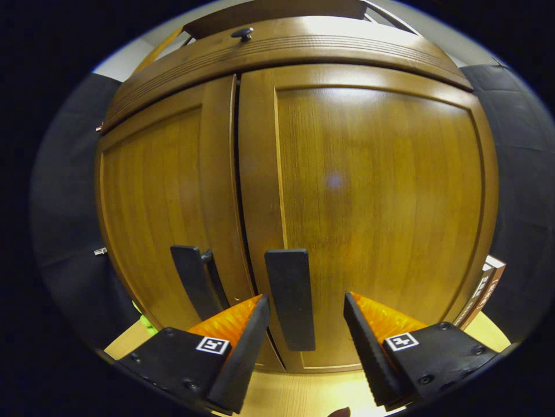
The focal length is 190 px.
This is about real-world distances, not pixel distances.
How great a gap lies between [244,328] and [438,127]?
0.807ft

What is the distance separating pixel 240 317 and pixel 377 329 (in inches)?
3.42

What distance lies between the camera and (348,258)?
6.06 inches

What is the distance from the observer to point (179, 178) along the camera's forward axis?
0.162 metres

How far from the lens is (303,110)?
13.3cm

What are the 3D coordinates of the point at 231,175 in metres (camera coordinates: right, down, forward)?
(-0.040, -0.032, 0.152)

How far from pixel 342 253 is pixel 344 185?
69mm

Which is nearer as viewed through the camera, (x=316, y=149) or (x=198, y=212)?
(x=316, y=149)

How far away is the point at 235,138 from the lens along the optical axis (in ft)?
0.486

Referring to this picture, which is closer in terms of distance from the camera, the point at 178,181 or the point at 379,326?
the point at 379,326

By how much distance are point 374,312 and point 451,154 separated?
0.586 ft

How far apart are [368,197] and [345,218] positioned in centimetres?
2.8

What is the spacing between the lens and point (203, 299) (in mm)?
143

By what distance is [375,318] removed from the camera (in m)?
0.082

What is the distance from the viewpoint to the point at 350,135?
0.432ft

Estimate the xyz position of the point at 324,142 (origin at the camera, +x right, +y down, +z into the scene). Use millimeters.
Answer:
(36, -60, 137)

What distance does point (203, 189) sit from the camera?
0.522ft

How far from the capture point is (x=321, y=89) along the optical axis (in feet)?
0.412

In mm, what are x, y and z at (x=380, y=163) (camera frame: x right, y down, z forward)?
(84, -44, 132)

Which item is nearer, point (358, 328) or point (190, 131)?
point (358, 328)

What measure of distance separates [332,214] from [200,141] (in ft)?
0.457
